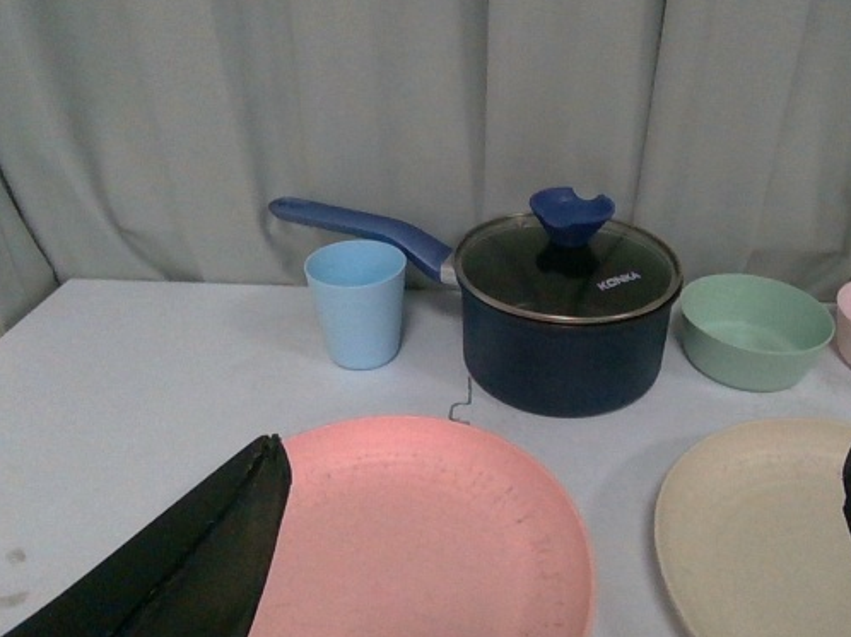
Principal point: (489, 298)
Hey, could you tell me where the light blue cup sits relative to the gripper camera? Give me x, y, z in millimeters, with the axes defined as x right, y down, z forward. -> (-86, 8, 508)
